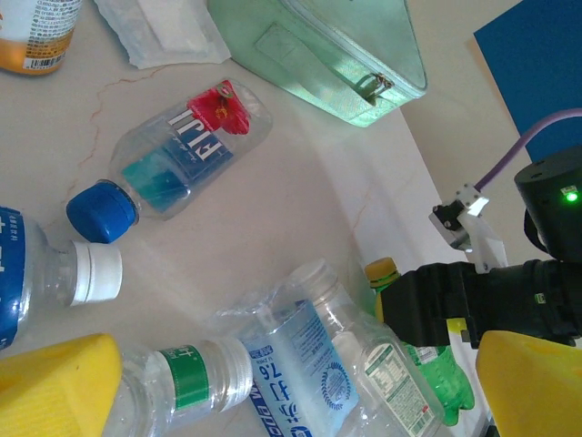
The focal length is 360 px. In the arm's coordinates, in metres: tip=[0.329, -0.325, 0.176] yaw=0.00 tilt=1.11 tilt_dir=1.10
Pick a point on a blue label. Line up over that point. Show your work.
Blue label: pixel (13, 245)
Going straight down, the gripper lands at: (140, 374)
Offset right in the picture: about -0.063 m
Offset up in the picture: about 0.043 m
Picture right, in the arm's axes = (cos(yaw), sin(yaw)) = (cos(0.00), sin(0.00)) = (1.000, 0.000)
Picture up, in the arm's axes = (-sin(yaw), cos(yaw)) = (0.000, 1.000)
Move = offset right * picture right + offset up * picture up = -0.063 * (1.000, 0.000) + 0.043 * (0.000, 1.000) = (-0.063, 0.043) m
New position = tip + move = (0.329, -0.325) + (-0.063, 0.043) = (0.266, -0.282) m
Distance to move = sqrt((-0.063)^2 + 0.043^2) = 0.076 m
Lined up already (within 0.02 m)? 0.076 >= 0.02, so no
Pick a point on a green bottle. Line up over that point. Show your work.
Green bottle: pixel (437, 364)
Going straight down, the gripper lands at: (140, 374)
Offset right in the picture: about 0.251 m
Offset up in the picture: about 0.015 m
Picture right, in the arm's axes = (cos(yaw), sin(yaw)) = (cos(0.00), sin(0.00)) = (1.000, 0.000)
Picture up, in the arm's axes = (-sin(yaw), cos(yaw)) = (0.000, 1.000)
Move = offset right * picture right + offset up * picture up = 0.251 * (1.000, 0.000) + 0.015 * (0.000, 1.000) = (0.251, 0.015) m
New position = tip + move = (0.329, -0.325) + (0.251, 0.015) = (0.580, -0.310) m
Distance to move = sqrt(0.251^2 + 0.015^2) = 0.251 m
Lined up already (within 0.02 m)? 0.251 >= 0.02, so no
